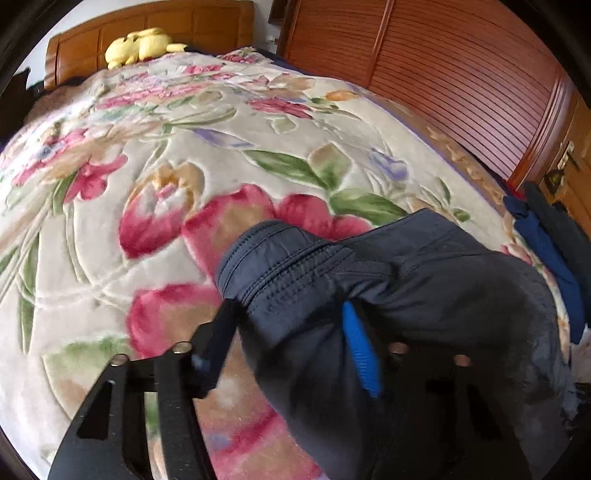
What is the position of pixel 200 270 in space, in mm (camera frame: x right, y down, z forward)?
(-61, 15, 147)

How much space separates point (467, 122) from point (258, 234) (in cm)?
70.0

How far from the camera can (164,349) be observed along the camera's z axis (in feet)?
0.357

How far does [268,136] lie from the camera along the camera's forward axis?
0.924 feet

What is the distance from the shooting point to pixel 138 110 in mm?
310

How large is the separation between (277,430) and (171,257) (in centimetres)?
13.1

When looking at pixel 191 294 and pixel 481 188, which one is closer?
pixel 191 294

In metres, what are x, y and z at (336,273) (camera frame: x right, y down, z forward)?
(0.026, 0.014, 0.127)

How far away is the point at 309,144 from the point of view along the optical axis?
28.9 centimetres

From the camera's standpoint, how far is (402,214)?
232mm

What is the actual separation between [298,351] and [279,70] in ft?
2.447

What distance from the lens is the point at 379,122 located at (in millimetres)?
380

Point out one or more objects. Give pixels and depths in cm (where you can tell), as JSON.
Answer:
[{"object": "floral blanket", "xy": [155, 192], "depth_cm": 18.1}, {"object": "dark jacket", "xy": [388, 280], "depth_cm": 12.9}, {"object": "yellow plush", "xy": [142, 44]}]

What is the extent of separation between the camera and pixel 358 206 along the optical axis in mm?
225

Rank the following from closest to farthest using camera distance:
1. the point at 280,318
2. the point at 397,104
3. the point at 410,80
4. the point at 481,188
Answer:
the point at 280,318 < the point at 481,188 < the point at 397,104 < the point at 410,80

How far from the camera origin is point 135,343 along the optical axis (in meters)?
0.104

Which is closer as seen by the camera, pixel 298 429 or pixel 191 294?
pixel 298 429

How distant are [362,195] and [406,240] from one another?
9.9cm
